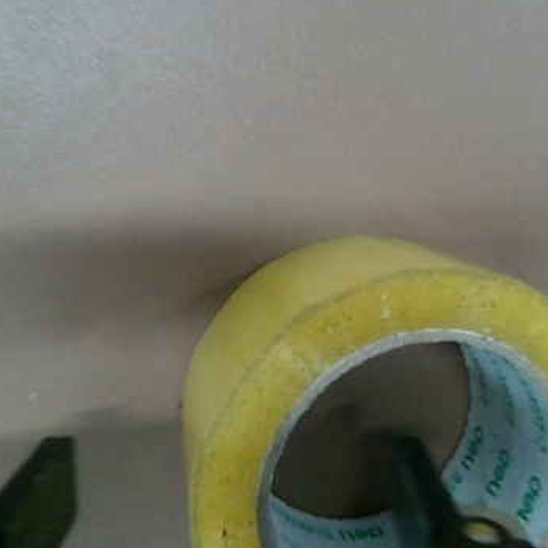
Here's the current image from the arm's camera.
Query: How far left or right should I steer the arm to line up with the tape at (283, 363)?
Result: 13 mm right.
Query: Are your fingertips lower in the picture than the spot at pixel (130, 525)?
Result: No.
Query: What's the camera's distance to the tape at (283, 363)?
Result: 128 mm.
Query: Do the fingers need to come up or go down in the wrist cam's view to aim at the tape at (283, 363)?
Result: Up.
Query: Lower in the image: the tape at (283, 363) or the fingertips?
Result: The fingertips.
